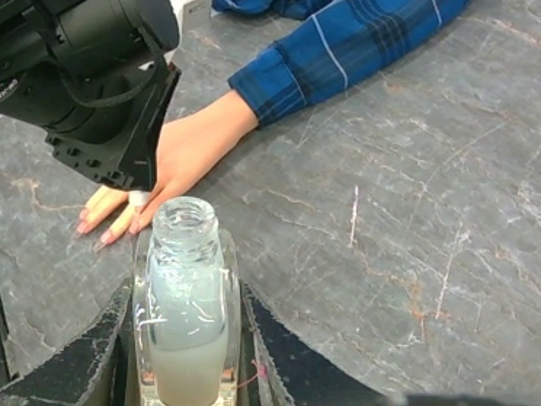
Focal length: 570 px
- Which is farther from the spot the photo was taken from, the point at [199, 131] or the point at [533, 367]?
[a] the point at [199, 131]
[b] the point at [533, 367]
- [a] the point at [199, 131]
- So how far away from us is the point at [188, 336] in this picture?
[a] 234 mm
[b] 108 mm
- [b] 108 mm
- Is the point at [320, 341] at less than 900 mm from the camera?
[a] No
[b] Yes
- [b] Yes
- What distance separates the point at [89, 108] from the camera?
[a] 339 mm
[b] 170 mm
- [a] 339 mm
